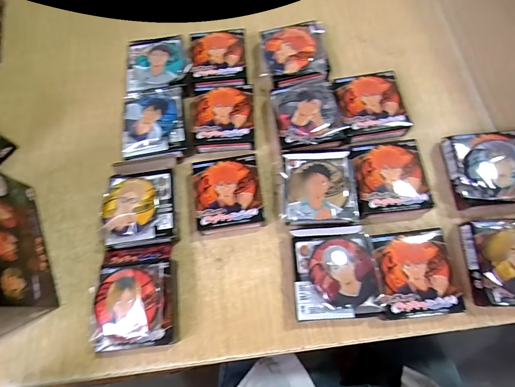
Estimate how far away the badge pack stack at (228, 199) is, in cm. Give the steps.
Edge pixels: (216, 159), (227, 230)
Actual size ≈ 7.1 cm
Apparent size = √((227 − 216)² + (230 − 159)²) = 72 px
Focal length ≈ 310 px
Distance from the camera = focal length × actual size / apparent size = 310 × 7.1 / 72 = 30.6 cm
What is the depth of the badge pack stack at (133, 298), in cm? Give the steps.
Edge pixels: (133, 247), (133, 348)
Actual size ≈ 8.9 cm
Apparent size = 348 − 247 = 101 px
Distance from the camera = focal length × actual size / apparent size = 310 × 8.9 / 101 = 27.3 cm
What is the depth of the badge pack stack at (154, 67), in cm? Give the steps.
Edge pixels: (126, 65), (190, 65)
Actual size ≈ 7.4 cm
Apparent size = 190 − 126 = 64 px
Distance from the camera = focal length × actual size / apparent size = 310 × 7.4 / 64 = 35.8 cm
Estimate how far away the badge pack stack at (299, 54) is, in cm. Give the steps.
Edge pixels: (263, 60), (325, 49)
Actual size ≈ 7.2 cm
Apparent size = √((325 − 263)² + (60 − 49)²) = 63 px
Distance from the camera = focal length × actual size / apparent size = 310 × 7.2 / 63 = 35.4 cm
